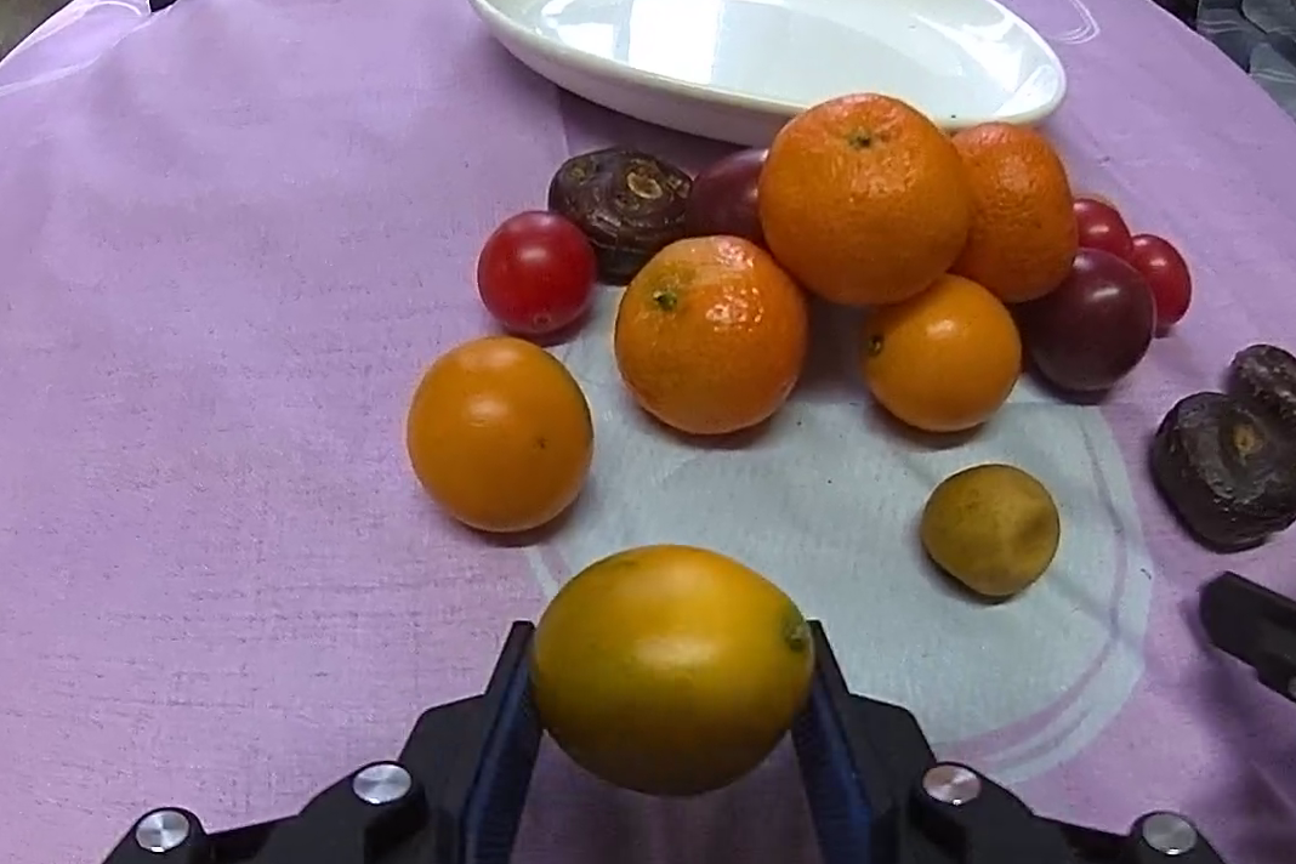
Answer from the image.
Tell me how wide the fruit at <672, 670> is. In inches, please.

About 1.5 in

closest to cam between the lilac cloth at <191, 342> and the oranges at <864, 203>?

The oranges

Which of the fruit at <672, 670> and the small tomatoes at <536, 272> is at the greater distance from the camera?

The small tomatoes

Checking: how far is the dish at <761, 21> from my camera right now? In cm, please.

About 29.9 cm

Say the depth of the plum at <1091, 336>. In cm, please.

About 16.6 cm

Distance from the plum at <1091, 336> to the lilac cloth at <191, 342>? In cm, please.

About 24.1 cm

